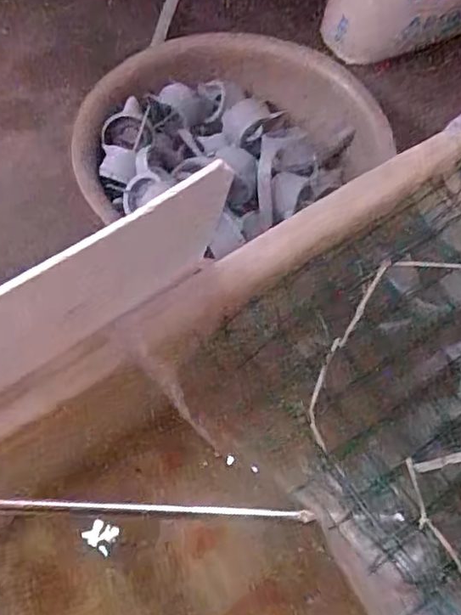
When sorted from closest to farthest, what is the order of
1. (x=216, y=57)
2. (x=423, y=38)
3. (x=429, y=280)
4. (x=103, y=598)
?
(x=103, y=598) → (x=429, y=280) → (x=216, y=57) → (x=423, y=38)

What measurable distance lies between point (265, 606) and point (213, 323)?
38.7cm

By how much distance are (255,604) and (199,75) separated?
934 mm

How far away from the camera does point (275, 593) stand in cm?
82.7

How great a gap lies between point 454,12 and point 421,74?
0.150 m

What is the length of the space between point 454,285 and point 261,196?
0.368m

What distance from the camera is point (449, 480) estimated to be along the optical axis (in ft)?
2.563

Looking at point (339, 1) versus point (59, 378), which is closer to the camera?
point (59, 378)

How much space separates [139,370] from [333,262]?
31.1 centimetres

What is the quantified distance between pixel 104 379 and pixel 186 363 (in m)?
0.109

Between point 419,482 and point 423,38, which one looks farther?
point 423,38

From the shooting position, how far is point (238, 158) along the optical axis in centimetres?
106.5

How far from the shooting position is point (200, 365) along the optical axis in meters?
0.818

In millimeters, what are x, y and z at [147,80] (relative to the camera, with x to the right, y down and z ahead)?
(-161, -437, 1202)

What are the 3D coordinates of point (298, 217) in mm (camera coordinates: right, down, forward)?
(95, -127, 876)

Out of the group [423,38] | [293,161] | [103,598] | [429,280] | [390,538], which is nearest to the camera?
[390,538]

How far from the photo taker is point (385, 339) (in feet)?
2.857

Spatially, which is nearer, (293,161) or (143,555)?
(143,555)

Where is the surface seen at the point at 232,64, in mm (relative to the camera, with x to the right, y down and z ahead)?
(3, -469, 1210)

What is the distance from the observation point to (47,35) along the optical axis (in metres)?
1.500

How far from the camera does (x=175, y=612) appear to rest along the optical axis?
0.822 m

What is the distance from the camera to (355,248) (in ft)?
2.952

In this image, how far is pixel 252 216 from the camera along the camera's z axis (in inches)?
44.20
